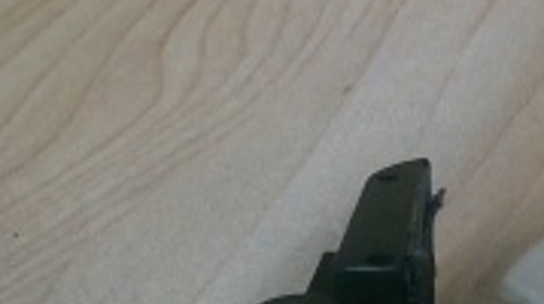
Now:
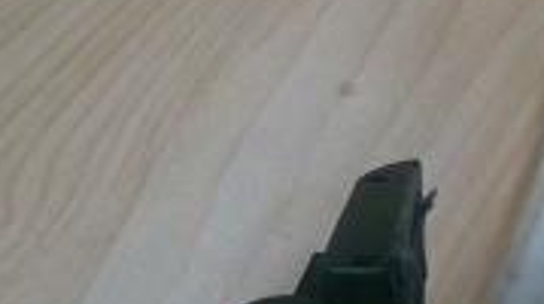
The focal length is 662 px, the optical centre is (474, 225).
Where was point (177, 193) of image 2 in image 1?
[419, 53]
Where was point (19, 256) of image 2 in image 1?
[251, 94]
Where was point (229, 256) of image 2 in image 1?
[470, 131]
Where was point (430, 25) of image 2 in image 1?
out of view
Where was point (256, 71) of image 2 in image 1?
out of view
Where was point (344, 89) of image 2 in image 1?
out of view
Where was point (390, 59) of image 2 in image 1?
out of view
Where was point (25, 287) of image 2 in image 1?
[255, 128]
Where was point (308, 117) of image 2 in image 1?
out of view
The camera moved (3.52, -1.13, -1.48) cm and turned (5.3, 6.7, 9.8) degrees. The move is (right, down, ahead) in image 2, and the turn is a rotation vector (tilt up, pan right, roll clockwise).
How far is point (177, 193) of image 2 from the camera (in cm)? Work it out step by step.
In image 1: (419, 53)
Lens distortion: small
Without the rotation = (419, 53) rotated by (-5.3, -6.7, -9.8) degrees = (319, 133)
Disparity in x = 319 - 177 = 142 px
Pixels from centre = 319 - 474 = -155 px
Depth = (focal length * move right - pixels from centre * move ahead) / disparity = (662 * 3.52 - (-155) * (-1.48)) / 142 = (2330.24 - 229.4) / 142 = 2100.84 / 142 = 14.8 cm
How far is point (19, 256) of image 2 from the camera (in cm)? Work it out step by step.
In image 1: (251, 94)
Lens distortion: small
Without the rotation = (251, 94) rotated by (-5.3, -6.7, -9.8) degrees = (149, 199)
Disparity in x = 149 - 19 = 130 px
Pixels from centre = 149 - 474 = -325 px
Depth = (focal length * move right - pixels from centre * move ahead) / disparity = (662 * 3.52 - (-325) * (-1.48)) / 130 = (2330.24 - 481) / 130 = 1849.24 / 130 = 14.2 cm
